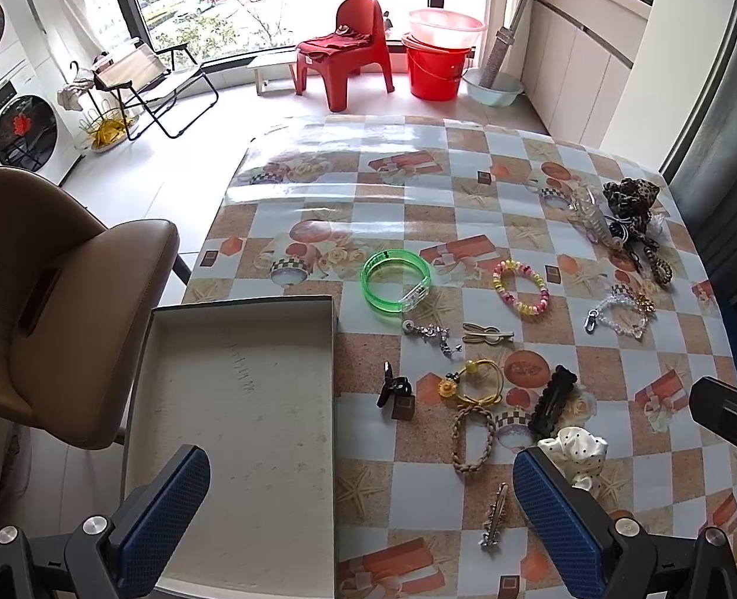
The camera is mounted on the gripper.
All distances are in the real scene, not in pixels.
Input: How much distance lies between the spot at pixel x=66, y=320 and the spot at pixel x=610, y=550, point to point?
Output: The distance separating the spot at pixel x=66, y=320 and the spot at pixel x=610, y=550 is roughly 822 mm.
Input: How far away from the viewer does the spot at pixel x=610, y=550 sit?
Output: The depth of the spot at pixel x=610, y=550 is 53 mm.
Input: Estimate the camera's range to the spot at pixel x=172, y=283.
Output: The camera sees the spot at pixel x=172, y=283 at a depth of 1101 mm.
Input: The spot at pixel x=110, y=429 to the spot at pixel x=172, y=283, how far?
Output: The actual distance between the spot at pixel x=110, y=429 and the spot at pixel x=172, y=283 is close to 725 mm.
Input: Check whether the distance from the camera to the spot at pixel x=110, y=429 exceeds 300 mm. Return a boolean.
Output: True
